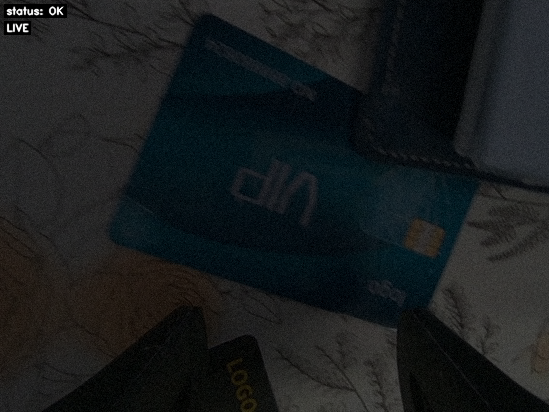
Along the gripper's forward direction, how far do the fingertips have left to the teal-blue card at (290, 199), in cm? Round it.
2
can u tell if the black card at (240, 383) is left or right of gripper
left
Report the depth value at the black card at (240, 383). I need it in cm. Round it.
10
